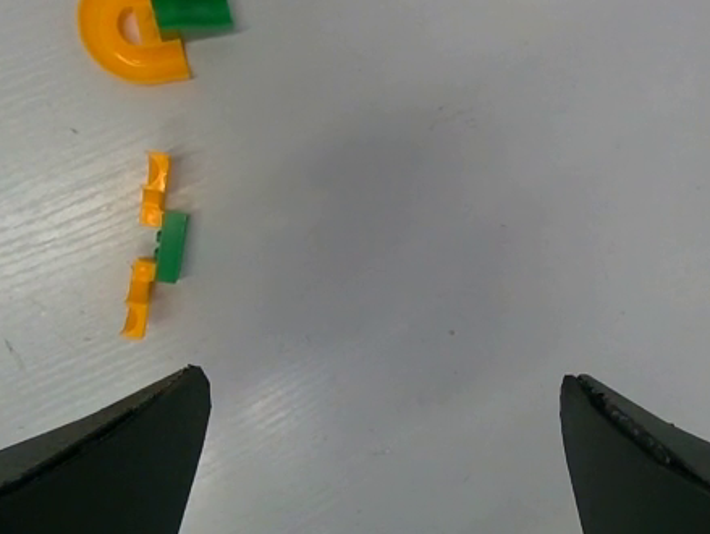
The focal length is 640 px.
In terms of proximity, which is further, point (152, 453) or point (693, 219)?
point (693, 219)

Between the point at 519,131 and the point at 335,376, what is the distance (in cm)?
16.3

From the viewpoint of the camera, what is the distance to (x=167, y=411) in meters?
0.127

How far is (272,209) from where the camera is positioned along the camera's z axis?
0.316 m

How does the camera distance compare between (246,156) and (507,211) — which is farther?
(507,211)

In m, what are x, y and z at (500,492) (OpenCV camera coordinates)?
(0.086, 0.133, 0.360)

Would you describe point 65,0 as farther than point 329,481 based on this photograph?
No

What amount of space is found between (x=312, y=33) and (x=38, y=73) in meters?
0.122

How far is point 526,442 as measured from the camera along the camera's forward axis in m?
0.360

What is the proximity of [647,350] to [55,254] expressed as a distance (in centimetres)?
32.8

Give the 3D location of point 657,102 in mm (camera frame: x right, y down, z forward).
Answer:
(174, -95, 356)

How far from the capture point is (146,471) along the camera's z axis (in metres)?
0.117

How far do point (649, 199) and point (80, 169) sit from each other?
30.2cm

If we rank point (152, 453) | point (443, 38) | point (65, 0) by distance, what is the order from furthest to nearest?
point (443, 38) > point (65, 0) > point (152, 453)

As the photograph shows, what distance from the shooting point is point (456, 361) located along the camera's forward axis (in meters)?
0.345

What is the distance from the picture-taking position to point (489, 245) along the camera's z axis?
34.2cm

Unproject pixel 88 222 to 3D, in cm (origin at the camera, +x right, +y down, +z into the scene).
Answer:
(-12.0, -2.0, 29.9)

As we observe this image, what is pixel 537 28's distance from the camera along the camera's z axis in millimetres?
336

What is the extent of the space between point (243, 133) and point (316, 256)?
6.8 cm

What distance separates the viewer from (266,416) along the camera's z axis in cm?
32.5

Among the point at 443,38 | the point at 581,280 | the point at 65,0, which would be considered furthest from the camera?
the point at 581,280

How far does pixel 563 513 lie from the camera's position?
0.371 meters

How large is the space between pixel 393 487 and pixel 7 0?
29.3 cm
